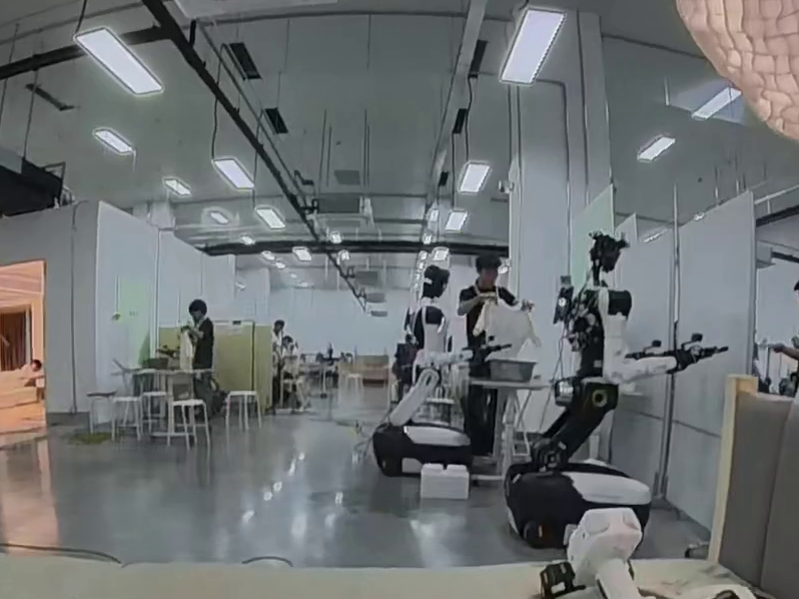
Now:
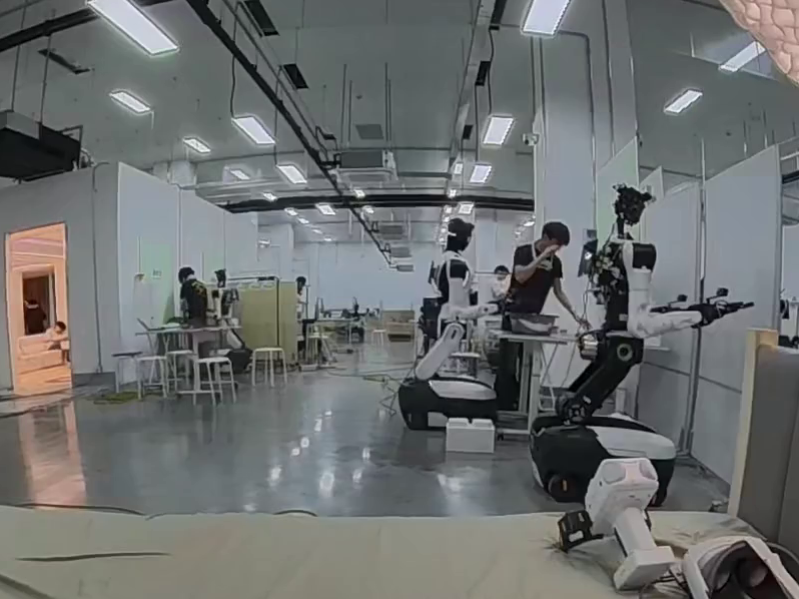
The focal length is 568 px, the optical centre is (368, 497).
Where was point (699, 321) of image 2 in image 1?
[674, 366]
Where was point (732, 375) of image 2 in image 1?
[708, 419]
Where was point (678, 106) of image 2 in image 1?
[652, 153]
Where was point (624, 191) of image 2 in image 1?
[599, 239]
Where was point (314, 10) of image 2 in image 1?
[297, 55]
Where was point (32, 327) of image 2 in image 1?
[8, 363]
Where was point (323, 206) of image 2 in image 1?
[300, 251]
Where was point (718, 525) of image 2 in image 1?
[700, 572]
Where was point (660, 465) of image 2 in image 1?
[639, 512]
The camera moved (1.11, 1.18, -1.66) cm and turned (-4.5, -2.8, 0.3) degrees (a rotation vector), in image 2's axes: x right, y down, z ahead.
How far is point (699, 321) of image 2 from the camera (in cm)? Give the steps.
Same point in image 1: (674, 366)
Lens distortion: too large to triangulate
Depth by eye ~ 219.9 cm
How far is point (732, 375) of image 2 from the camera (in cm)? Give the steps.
Same point in image 1: (708, 419)
Lens distortion: too large to triangulate
Depth by eye ~ 259.0 cm
